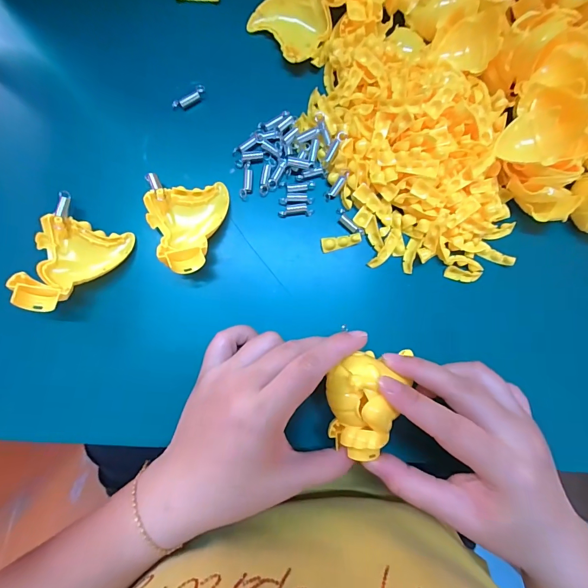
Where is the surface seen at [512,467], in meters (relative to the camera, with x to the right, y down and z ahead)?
(0.117, 0.093, 0.187)

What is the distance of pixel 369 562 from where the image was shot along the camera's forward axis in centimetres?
20.7

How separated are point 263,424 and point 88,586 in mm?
155

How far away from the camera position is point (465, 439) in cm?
19.6

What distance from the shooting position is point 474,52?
263mm

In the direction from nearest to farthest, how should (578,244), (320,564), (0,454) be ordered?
(320,564)
(578,244)
(0,454)

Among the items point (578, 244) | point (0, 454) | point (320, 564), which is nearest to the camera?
point (320, 564)

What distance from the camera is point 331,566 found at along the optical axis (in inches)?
8.04

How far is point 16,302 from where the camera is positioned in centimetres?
21.4

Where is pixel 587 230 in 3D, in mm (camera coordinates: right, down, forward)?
(234, -50, 277)

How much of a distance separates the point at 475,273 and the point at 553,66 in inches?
6.06

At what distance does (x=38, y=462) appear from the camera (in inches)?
19.85

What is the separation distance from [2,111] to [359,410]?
365 millimetres

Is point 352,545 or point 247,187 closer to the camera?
point 352,545

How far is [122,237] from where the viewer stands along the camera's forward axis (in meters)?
0.25

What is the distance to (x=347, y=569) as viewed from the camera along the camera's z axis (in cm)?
20.4

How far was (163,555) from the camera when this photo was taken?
0.21 metres

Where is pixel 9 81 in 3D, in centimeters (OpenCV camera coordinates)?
(-23.6, -17.7, 28.9)

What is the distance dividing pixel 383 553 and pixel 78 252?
28.1 centimetres

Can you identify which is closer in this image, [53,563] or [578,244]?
[53,563]

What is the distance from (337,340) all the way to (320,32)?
0.24 m

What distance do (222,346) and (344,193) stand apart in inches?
5.78

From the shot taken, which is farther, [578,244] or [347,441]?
[578,244]
